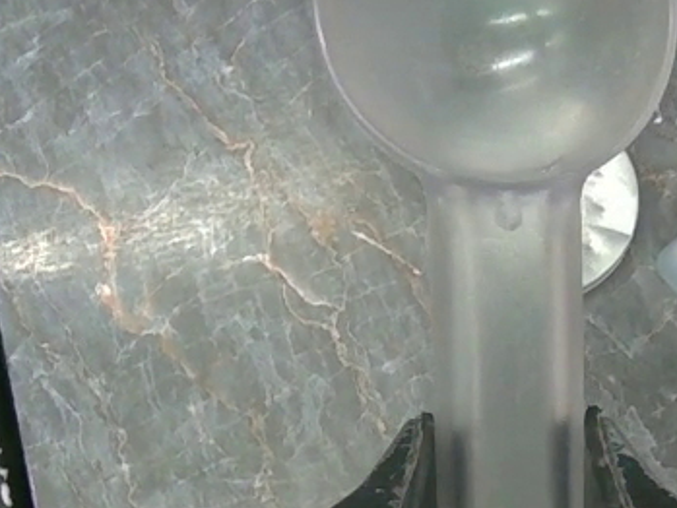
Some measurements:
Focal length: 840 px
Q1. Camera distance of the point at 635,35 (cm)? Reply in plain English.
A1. From where the picture was taken, the point at 635,35 is about 11.7 cm away.

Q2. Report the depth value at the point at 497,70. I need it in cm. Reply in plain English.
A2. The range from the camera to the point at 497,70 is 12.1 cm.

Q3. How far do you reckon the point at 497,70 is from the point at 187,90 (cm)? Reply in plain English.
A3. The Euclidean distance from the point at 497,70 to the point at 187,90 measures 27.7 cm.

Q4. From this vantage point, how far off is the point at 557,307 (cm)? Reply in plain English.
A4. The camera is separated from the point at 557,307 by 12.6 cm.

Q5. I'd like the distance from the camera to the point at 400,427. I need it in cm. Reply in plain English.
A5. From the viewpoint of this photo, the point at 400,427 is 34.7 cm away.

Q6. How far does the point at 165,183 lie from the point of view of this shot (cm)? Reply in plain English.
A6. From the look of it, the point at 165,183 is 37.7 cm from the camera.

